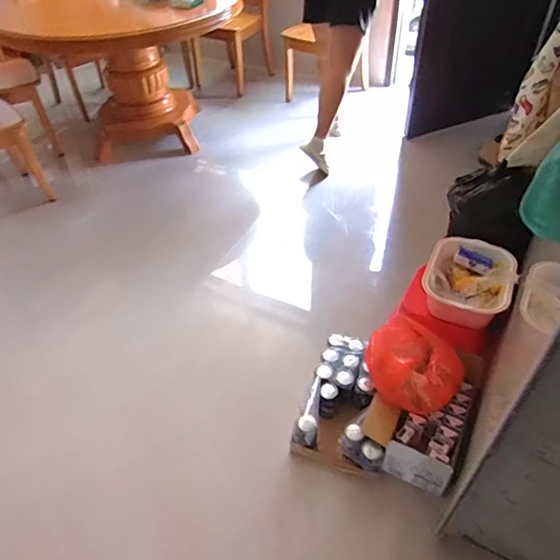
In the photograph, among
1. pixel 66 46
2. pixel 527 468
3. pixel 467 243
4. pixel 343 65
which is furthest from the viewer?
pixel 66 46

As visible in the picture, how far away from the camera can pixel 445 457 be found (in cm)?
125.1

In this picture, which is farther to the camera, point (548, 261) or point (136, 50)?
point (136, 50)

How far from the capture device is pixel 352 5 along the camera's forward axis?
6.396ft

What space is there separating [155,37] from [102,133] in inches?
22.04

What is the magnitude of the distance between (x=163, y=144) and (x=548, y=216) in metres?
2.221

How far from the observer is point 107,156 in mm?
2532

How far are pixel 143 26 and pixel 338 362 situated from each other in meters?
1.875

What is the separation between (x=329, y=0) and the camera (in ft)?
6.737

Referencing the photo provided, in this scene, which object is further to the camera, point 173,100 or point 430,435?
point 173,100

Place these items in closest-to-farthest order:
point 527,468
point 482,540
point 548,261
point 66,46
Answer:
point 527,468 < point 482,540 < point 548,261 < point 66,46

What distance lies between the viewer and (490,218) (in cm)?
140.2

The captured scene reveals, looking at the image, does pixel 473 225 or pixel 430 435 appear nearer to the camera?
pixel 430 435

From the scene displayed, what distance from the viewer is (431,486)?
1.244 metres

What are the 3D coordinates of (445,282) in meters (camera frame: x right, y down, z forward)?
(0.477, 0.008, 1.346)

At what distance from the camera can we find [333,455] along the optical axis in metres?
1.348

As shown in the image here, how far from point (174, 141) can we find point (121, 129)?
28.3 centimetres

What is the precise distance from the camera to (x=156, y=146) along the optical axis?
2573mm

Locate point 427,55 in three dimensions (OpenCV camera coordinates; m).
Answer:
(0.804, -1.222, 2.540)

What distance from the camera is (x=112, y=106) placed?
99.70 inches

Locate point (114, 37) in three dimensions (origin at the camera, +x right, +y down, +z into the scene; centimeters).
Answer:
(-81.2, -118.8, 228.3)

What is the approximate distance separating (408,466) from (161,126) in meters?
2.088

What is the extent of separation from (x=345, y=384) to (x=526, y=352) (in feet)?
1.617
